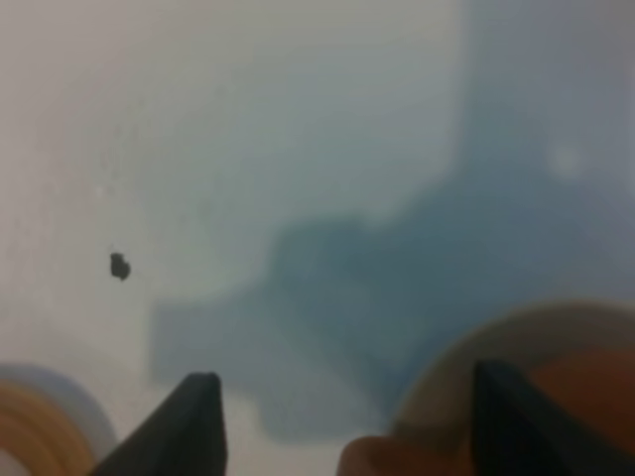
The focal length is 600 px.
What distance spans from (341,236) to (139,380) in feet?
0.223

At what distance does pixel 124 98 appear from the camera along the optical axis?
16.8cm

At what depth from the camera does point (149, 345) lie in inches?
6.47

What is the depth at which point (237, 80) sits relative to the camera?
171 millimetres

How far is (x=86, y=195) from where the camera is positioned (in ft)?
0.545

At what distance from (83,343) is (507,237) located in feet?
0.397

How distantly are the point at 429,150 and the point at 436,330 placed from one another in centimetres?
5.1

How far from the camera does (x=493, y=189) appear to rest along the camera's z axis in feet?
0.561

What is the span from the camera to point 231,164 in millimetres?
169

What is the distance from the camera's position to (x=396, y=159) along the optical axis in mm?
171

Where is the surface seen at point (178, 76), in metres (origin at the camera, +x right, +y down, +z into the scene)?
(-0.039, -0.047, 0.170)

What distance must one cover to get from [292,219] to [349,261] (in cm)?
2.0

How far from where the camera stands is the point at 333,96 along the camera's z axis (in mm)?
173

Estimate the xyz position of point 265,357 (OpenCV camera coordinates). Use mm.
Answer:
(-14, 32, 166)
